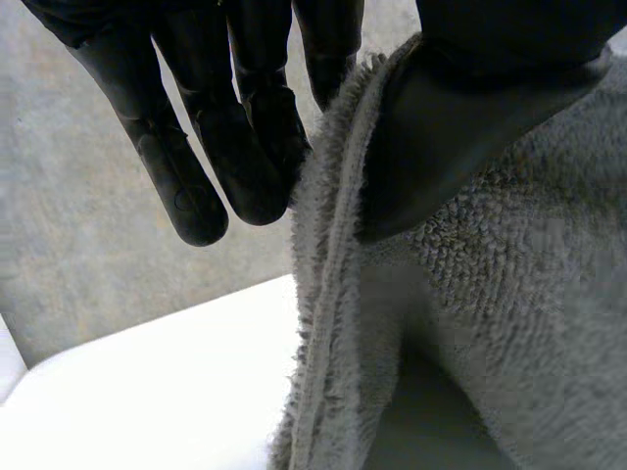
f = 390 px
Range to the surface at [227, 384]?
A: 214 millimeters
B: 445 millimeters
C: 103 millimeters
B
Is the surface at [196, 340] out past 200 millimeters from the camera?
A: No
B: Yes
B
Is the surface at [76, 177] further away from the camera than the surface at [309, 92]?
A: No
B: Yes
A
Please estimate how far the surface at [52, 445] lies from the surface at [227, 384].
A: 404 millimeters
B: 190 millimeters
B
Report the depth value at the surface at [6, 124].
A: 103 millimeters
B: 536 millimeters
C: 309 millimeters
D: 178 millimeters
B
